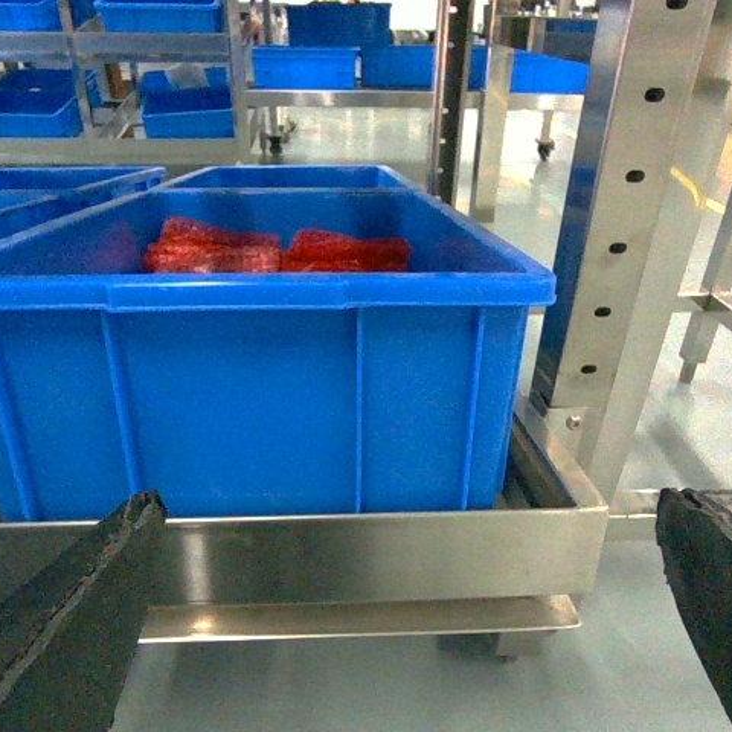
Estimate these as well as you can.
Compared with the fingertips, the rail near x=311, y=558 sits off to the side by 4 cm to the left.
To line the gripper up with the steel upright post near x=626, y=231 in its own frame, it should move 17 cm to the right and 5 cm down.
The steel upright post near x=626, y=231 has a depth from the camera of 42 cm.
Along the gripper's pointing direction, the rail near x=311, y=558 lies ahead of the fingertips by 20 cm.
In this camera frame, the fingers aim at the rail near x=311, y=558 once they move down.
